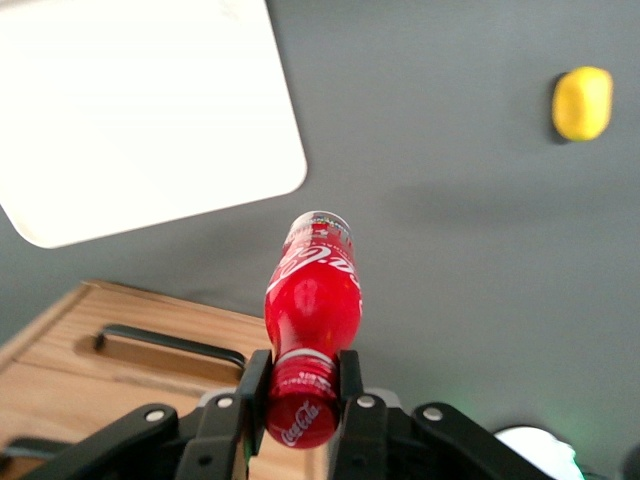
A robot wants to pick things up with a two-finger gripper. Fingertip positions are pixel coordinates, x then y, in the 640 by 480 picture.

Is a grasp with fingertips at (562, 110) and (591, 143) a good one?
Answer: No

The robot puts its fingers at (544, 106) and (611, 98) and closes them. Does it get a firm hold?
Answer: Yes

